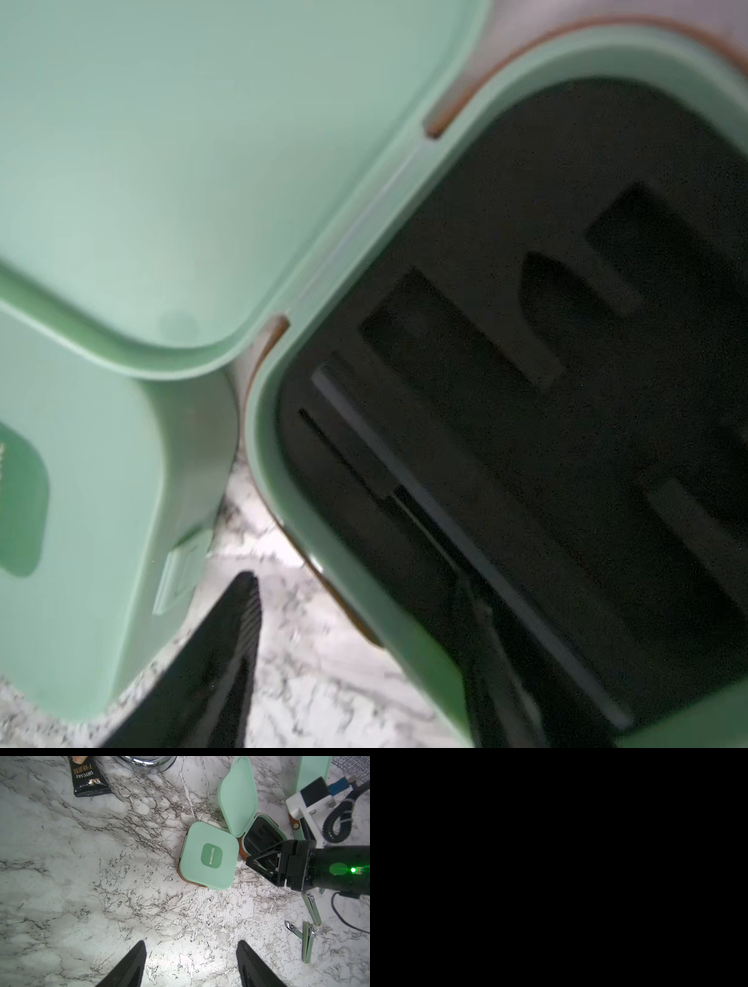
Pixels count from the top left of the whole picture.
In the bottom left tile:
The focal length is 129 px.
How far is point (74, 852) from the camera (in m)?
0.202
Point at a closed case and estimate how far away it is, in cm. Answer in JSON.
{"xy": [208, 858], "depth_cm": 22.9}
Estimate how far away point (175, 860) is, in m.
0.243
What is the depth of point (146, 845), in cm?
23.2
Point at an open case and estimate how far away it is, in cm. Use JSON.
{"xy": [260, 836], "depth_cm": 27.2}
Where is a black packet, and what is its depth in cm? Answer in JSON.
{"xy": [88, 780], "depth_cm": 20.2}
